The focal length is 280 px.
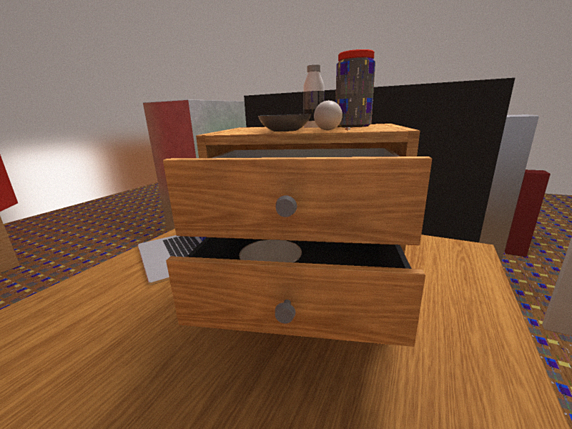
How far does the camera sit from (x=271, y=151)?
63.1cm

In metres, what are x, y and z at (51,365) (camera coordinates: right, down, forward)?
(-0.467, 0.300, 0.565)

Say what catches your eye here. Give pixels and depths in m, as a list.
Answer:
- bottle (312, 93): 0.641 m
- bowl (272, 251): 0.634 m
- ball (327, 115): 0.522 m

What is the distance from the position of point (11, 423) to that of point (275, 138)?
0.64 meters

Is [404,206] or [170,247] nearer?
[404,206]

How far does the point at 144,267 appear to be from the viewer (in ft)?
2.94

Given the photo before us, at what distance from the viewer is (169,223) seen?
268.4 centimetres

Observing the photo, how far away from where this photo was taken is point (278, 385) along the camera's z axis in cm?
50.6

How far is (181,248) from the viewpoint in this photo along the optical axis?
101.4 centimetres

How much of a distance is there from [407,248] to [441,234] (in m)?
0.47

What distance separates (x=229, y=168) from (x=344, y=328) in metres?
0.27

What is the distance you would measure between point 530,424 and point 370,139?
1.661ft

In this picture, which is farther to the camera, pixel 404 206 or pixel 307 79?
pixel 307 79

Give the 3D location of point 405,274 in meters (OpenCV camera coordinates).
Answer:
(0.148, 0.074, 0.350)

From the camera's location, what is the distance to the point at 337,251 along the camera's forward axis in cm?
64.9

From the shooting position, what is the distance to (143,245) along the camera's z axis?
104.9 centimetres

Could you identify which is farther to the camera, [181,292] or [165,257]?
[165,257]

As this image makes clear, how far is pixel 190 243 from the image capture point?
105.2cm
